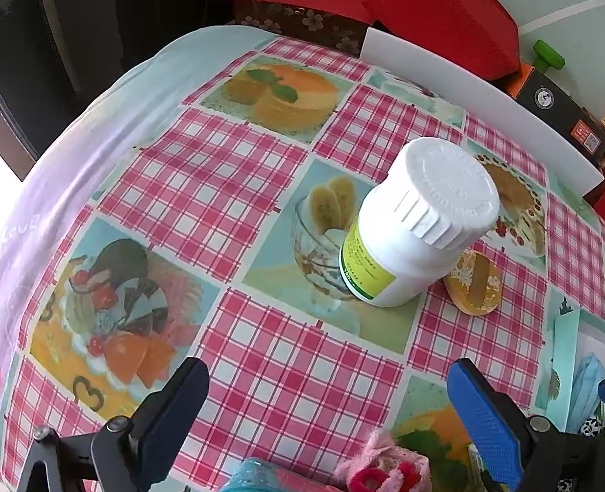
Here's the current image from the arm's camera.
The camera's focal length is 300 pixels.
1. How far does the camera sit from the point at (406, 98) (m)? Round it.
0.28 metres
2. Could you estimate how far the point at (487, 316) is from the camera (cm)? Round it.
19 centimetres
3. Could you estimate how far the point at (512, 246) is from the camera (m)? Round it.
0.22 metres
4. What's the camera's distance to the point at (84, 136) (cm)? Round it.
22 centimetres
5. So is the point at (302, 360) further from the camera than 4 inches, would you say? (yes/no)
yes
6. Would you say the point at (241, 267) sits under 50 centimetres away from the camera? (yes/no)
yes
